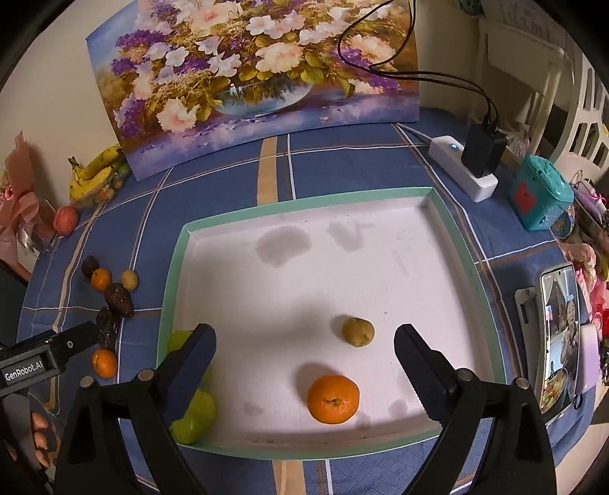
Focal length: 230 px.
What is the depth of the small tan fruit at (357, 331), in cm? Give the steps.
True size ≈ 2.2 cm
Edge pixels: (353, 346), (361, 318)
Size in pixels = √((361 − 353)² + (346 − 318)²) = 29 px
Distance = focal length × true size ÷ size in pixels = 230 × 2.2 ÷ 29 = 17.4 cm
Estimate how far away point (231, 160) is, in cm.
34.8
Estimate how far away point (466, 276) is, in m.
0.181
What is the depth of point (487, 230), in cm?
21.4
